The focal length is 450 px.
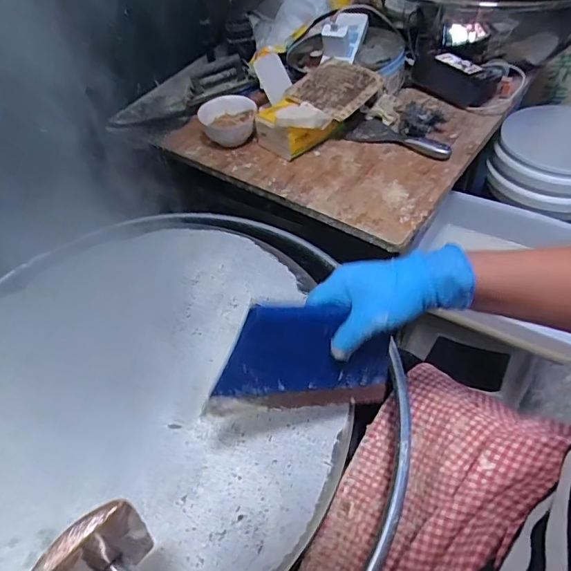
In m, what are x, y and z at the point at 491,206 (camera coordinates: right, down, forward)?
(0.440, -0.169, 0.967)

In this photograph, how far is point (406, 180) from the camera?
829mm

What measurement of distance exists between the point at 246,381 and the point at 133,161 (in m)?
0.853

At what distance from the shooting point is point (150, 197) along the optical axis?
46.40 inches

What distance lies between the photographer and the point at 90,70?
3.646 feet

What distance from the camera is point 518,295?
1.343ft

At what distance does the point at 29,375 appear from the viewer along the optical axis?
0.596 metres

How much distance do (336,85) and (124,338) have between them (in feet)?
2.132

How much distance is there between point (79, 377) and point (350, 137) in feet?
2.174

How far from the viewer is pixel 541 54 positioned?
1014 millimetres

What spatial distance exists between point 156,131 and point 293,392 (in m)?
0.802

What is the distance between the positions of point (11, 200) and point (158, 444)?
2.926 ft

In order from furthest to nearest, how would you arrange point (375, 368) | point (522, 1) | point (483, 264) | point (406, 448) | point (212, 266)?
point (522, 1)
point (212, 266)
point (406, 448)
point (375, 368)
point (483, 264)

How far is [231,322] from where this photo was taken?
0.625 m

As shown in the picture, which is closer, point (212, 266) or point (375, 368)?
point (375, 368)

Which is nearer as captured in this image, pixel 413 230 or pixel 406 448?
pixel 406 448

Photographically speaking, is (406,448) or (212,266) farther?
(212,266)

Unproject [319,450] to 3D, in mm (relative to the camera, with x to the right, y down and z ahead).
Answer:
(38, 183, 502)

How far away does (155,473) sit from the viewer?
1.647 ft

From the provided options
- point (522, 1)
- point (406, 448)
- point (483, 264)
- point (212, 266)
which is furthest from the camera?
point (522, 1)

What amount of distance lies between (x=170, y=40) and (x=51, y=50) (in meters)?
0.276

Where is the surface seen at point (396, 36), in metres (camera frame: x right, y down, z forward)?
(0.264, -0.592, 1.077)

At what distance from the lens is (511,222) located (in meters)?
0.974
